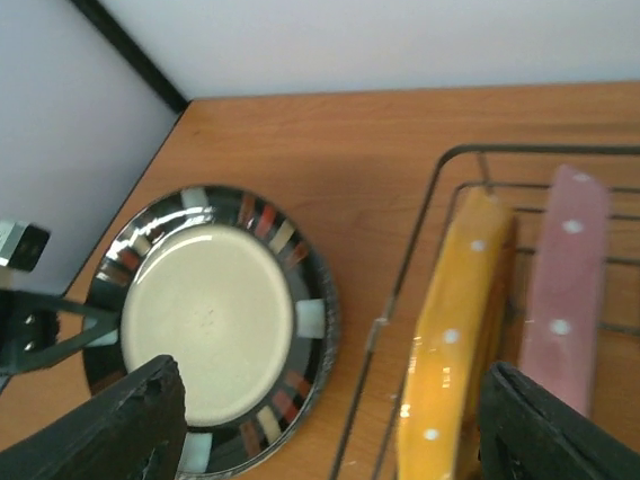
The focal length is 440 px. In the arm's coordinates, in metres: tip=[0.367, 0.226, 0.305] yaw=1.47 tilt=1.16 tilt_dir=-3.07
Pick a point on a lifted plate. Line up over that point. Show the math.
Lifted plate: at (209, 321)
Where the gripper would land: (460, 471)
Offset right in the picture ~ -0.189 m
Offset up in the picture ~ 0.125 m
Picture right, in the arm's axes = (cos(yaw), sin(yaw)) = (cos(1.47), sin(1.47)) = (0.101, 0.995)
Picture up, in the arm's axes = (-sin(yaw), cos(yaw)) = (-0.995, 0.101)
Move = offset right * picture right + offset up * picture up = -0.189 * (0.101, 0.995) + 0.125 * (-0.995, 0.101) = (-0.143, -0.175) m
New position = tip + move = (0.367, 0.226) + (-0.143, -0.175) = (0.224, 0.051) m
Distance to move = sqrt((-0.143)**2 + (-0.175)**2) = 0.226 m
Lined up before moving (within 0.02 m)? 0.226 >= 0.02, so no
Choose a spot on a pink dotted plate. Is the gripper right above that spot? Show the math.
Pink dotted plate: at (558, 283)
Where the gripper would land: (460, 471)
Offset right in the picture ~ 0.062 m
Offset up in the picture ~ 0.061 m
Picture right, in the arm's axes = (cos(yaw), sin(yaw)) = (cos(1.47), sin(1.47)) = (0.101, 0.995)
Picture up, in the arm's axes = (-sin(yaw), cos(yaw)) = (-0.995, 0.101)
Move = offset right * picture right + offset up * picture up = 0.062 * (0.101, 0.995) + 0.061 * (-0.995, 0.101) = (-0.054, 0.068) m
New position = tip + move = (0.367, 0.226) + (-0.054, 0.068) = (0.313, 0.294) m
Distance to move = sqrt((-0.054)**2 + 0.068**2) = 0.087 m
Lined up (within 0.02 m)? 0.087 >= 0.02, so no
